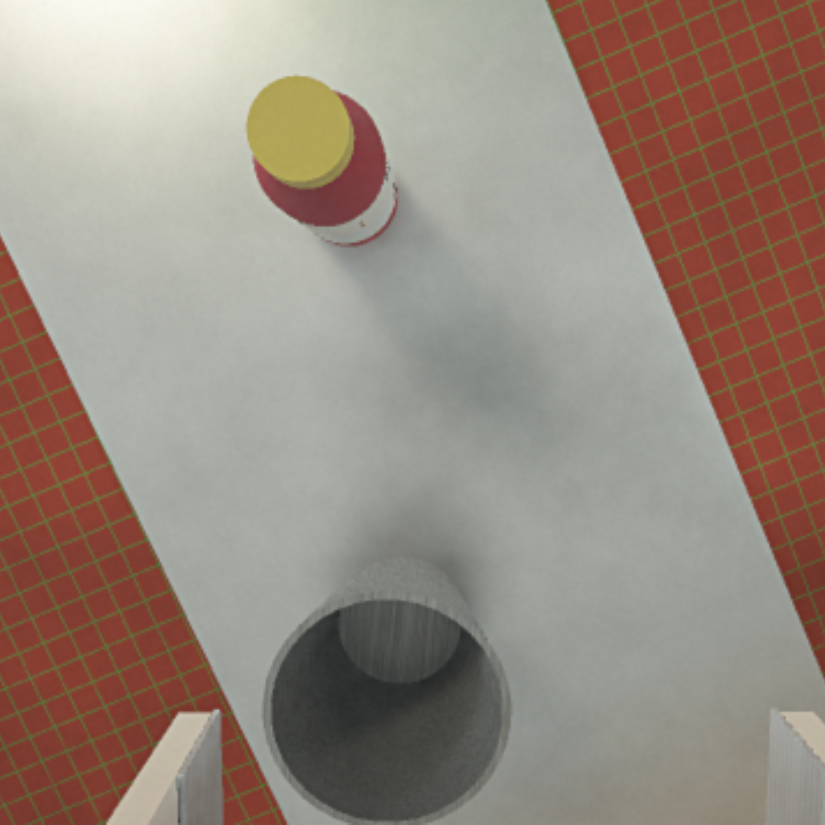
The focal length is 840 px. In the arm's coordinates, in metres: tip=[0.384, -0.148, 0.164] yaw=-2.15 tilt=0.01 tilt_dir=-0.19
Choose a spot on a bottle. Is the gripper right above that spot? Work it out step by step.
Bottle: pixel (317, 160)
Spot straight below the gripper: (463, 497)
Gap right in the picture ≈ -0.046 m
Gap up in the picture ≈ 0.127 m
Picture right, in the arm's axes = (cos(yaw), sin(yaw)) = (cos(-2.15), sin(-2.15)) = (-0.547, -0.837)
Picture up, in the arm's axes = (-sin(yaw), cos(yaw)) = (0.837, -0.547)
Move = gap right × picture right + gap up × picture up = -0.046 × (-0.547, -0.837) + 0.127 × (0.837, -0.547) = (0.131, -0.031) m
Goal = tip + move = (0.384, -0.148) + (0.131, -0.031) = (0.515, -0.179) m
Distance to move = √(0.131² + (-0.031)²) = 0.135 m
Lined up (within 0.02 m)? 0.135 ≥ 0.02, so no
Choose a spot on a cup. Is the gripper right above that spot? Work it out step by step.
Cup: pixel (389, 699)
Spot straight below the gripper: (463, 497)
Gap right in the picture ≈ -0.034 m
Gap up in the picture ≈ -0.089 m
Picture right, in the arm's axes = (cos(yaw), sin(yaw)) = (cos(-2.15), sin(-2.15)) = (-0.547, -0.837)
Picture up, in the arm's axes = (-sin(yaw), cos(yaw)) = (0.837, -0.547)
Move = gap right × picture right + gap up × picture up = -0.034 × (-0.547, -0.837) + (-0.089) × (0.837, -0.547) = (-0.056, 0.077) m
Goal = tip + move = (0.384, -0.148) + (-0.056, 0.077) = (0.328, -0.071) m
Distance to move = √((-0.056)² + 0.077²) = 0.095 m
Lined up (within 0.02 m)? 0.095 ≥ 0.02, so no
